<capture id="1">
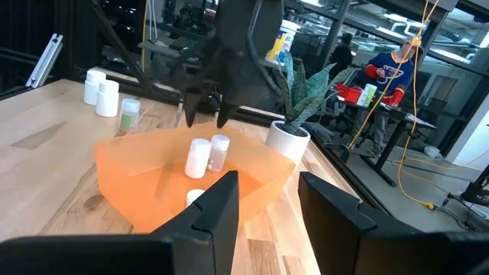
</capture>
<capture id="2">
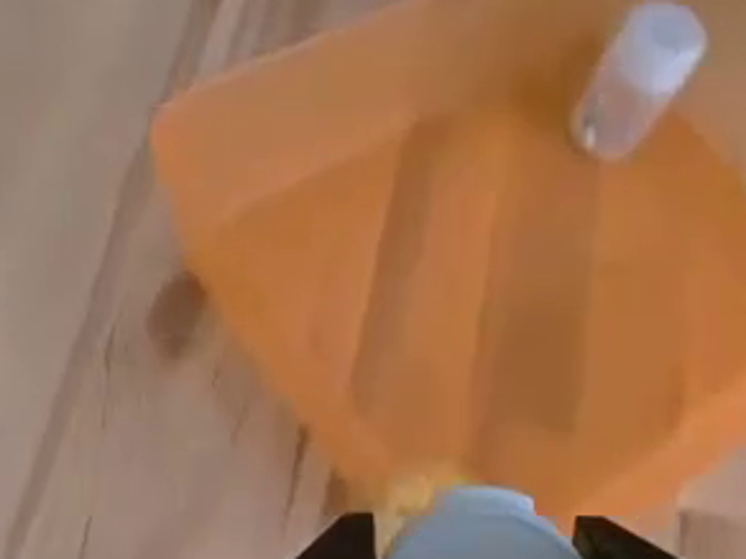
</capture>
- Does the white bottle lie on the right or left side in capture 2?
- Right
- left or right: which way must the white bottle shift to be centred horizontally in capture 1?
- Right
